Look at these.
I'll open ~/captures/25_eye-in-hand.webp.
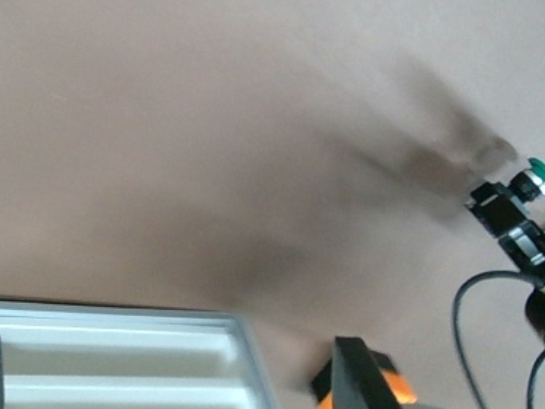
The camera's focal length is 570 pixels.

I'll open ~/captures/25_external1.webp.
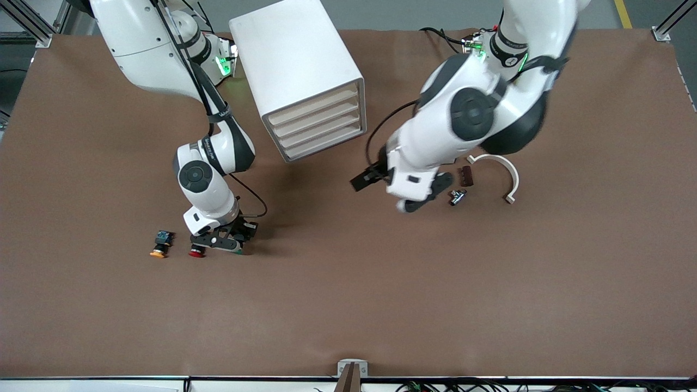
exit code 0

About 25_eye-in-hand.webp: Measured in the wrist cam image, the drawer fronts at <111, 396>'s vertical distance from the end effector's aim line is 17.5 cm down.
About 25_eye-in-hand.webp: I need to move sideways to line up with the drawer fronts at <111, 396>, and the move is 6.9 cm to the left.
